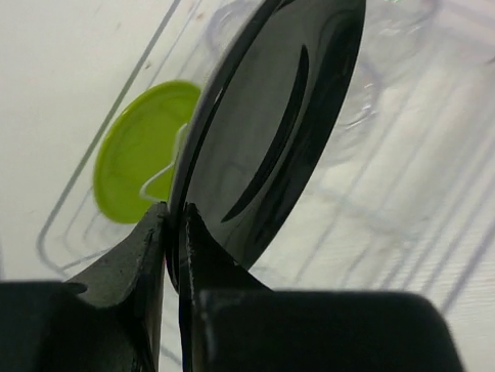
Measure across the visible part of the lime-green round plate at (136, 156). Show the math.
Physical span ~ 12.9 cm
Opposite edges: (118, 222), (160, 83)
Apparent span = sqrt((160 - 118)**2 + (222 - 83)**2) = 145 px
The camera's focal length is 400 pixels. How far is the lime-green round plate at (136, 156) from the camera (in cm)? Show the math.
Depth = focal length * physical span / apparent span = 400 * 12.9 / 145 = 35.6 cm
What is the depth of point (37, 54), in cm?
51.5
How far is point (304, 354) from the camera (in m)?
0.03
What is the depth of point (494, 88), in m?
0.38
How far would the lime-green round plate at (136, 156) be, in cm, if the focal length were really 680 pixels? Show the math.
Depth = focal length * physical span / apparent span = 680 * 12.9 / 145 = 60.5 cm
